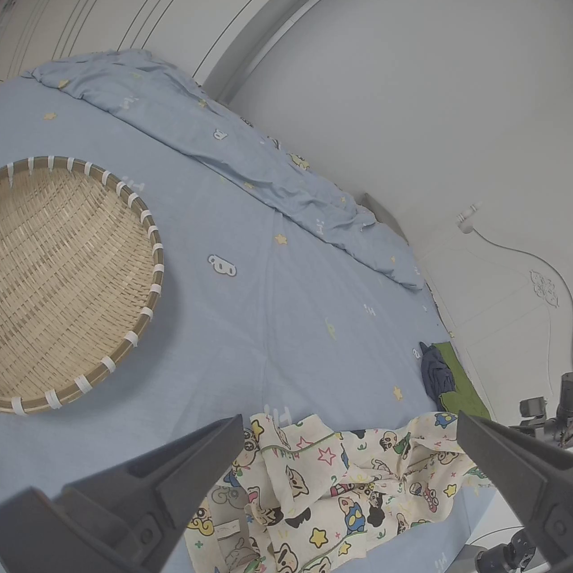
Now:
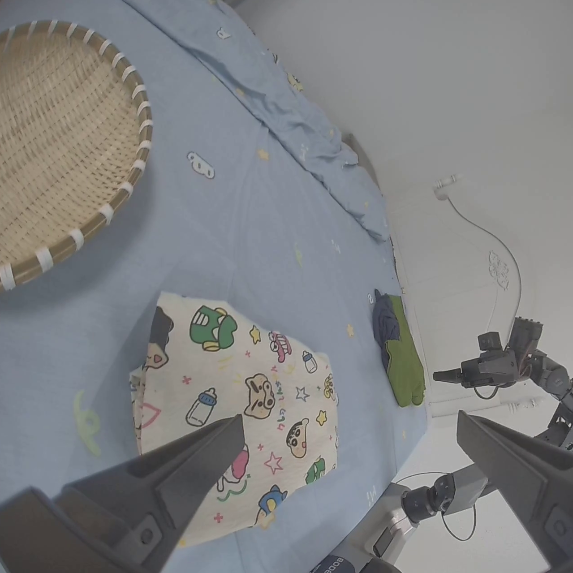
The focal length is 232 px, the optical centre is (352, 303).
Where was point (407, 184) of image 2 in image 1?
[430, 227]
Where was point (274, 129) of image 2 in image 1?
[288, 212]
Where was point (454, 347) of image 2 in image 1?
[519, 383]
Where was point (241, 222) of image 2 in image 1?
[268, 311]
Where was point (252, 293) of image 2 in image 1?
[286, 379]
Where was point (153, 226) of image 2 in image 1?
[184, 333]
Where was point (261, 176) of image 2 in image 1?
[282, 261]
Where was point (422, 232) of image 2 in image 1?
[457, 270]
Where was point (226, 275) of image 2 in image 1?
[259, 366]
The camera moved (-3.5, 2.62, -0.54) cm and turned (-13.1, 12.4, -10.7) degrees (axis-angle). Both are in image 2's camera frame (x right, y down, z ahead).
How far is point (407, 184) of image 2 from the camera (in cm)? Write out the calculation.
In image 1: (430, 227)
Lens distortion: too large to triangulate
Depth by eye ≈ 153.0 cm
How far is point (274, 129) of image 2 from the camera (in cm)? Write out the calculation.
In image 1: (288, 212)
Lens distortion: too large to triangulate
Depth by eye ≈ 47.7 cm
